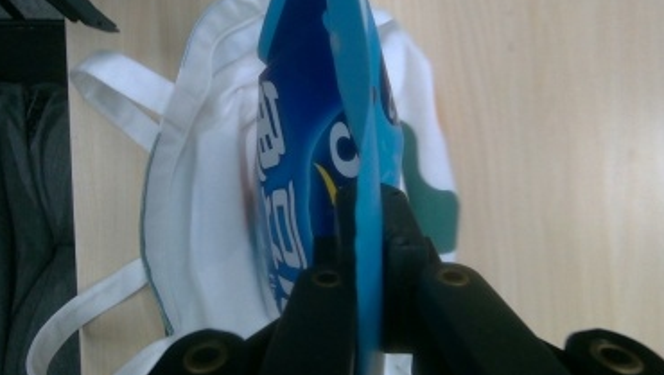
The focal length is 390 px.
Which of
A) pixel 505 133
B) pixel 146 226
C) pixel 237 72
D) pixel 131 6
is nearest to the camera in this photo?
pixel 146 226

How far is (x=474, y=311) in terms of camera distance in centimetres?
6.3

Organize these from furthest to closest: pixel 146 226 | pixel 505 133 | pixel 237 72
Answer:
pixel 505 133 > pixel 237 72 > pixel 146 226

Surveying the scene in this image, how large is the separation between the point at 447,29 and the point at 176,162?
26.1cm

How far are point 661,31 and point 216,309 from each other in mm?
485

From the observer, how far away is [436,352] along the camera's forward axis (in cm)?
6.3

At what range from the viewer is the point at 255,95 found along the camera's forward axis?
0.289 meters

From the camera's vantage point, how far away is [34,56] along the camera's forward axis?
15.35 inches

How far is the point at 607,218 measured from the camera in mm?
374

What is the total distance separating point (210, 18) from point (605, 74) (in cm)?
36.3

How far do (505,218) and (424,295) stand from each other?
324 mm

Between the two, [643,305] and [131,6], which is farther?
[643,305]

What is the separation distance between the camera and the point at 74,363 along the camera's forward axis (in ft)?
1.209

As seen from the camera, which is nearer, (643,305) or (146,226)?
(146,226)

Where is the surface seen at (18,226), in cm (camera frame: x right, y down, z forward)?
(-28.8, 3.6, 35.4)

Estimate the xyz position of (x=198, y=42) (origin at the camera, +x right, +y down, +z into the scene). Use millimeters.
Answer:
(-92, -100, 266)

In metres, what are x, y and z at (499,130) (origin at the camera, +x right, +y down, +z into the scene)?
(0.155, -0.053, 0.360)

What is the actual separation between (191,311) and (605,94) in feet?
1.377

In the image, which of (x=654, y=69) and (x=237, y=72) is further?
(x=654, y=69)

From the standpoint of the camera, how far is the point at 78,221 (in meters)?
0.313

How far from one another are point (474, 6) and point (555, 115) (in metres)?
0.127

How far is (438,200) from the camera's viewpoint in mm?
304

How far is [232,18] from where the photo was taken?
0.905 ft
